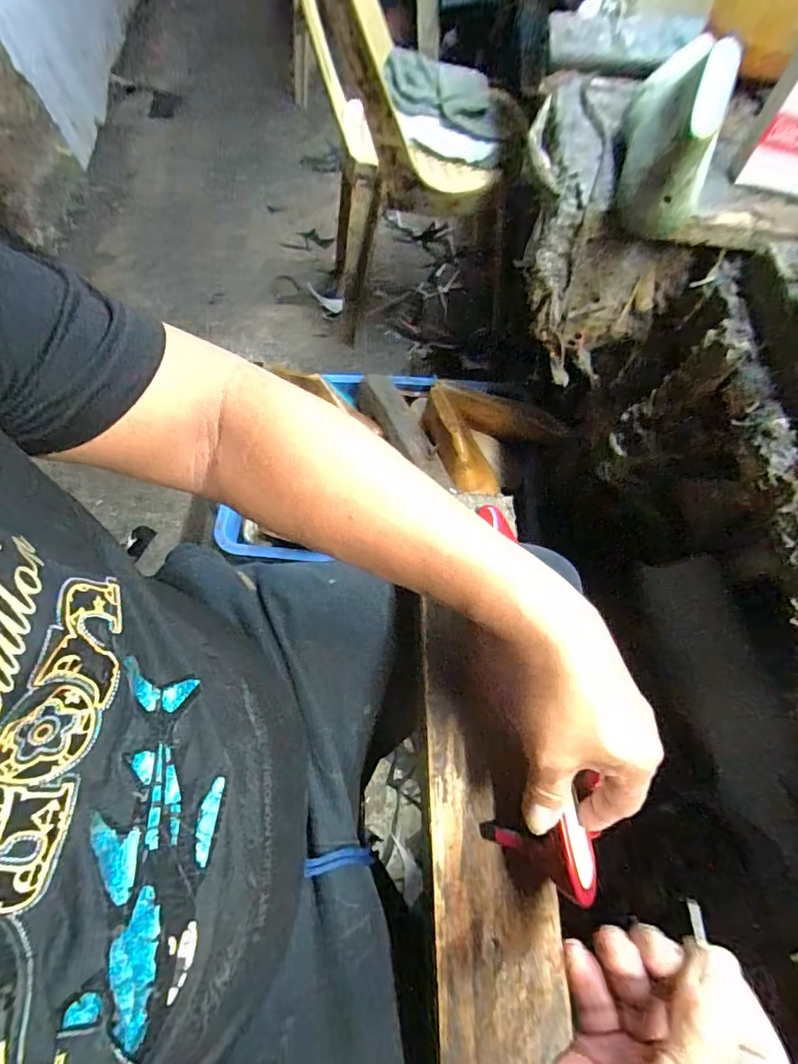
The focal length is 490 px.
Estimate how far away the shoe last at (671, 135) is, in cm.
39.9
